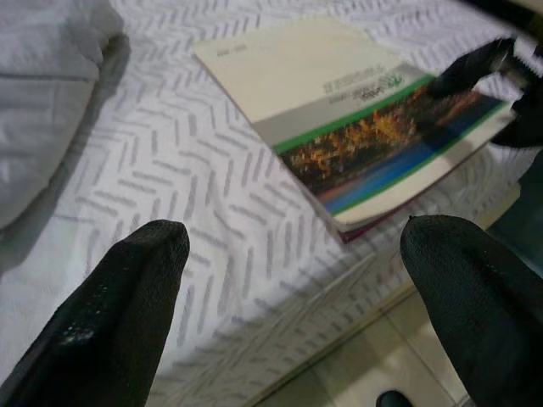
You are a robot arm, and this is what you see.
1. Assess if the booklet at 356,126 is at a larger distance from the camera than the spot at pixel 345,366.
no
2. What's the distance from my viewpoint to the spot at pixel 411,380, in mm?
roughly 634 millimetres
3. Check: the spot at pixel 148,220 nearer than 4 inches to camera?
no
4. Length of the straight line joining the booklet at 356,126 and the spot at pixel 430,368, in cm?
roughly 55.3 centimetres
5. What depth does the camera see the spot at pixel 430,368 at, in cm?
roughly 65.0 centimetres
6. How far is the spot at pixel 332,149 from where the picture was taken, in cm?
roughly 30.4 centimetres
